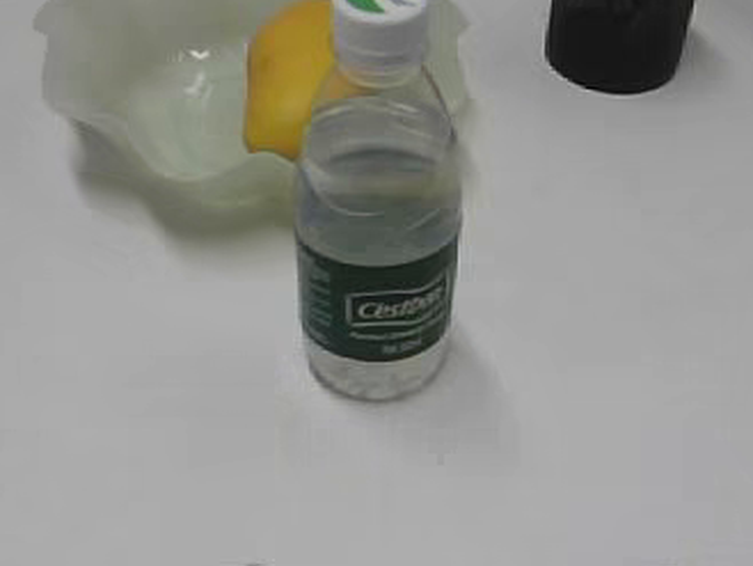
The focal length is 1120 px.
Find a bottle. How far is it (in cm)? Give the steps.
Position in the image: (378, 218)
Edges: (298, 185), (458, 185)
Span in pixels = 458 - 298 = 160 px
Physical span: about 5.6 cm
Depth = focal length * physical span / span in pixels = 1120 * 5.6 / 160 = 39.2 cm
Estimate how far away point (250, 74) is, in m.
0.552
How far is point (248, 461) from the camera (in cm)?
43.3
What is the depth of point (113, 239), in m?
0.516
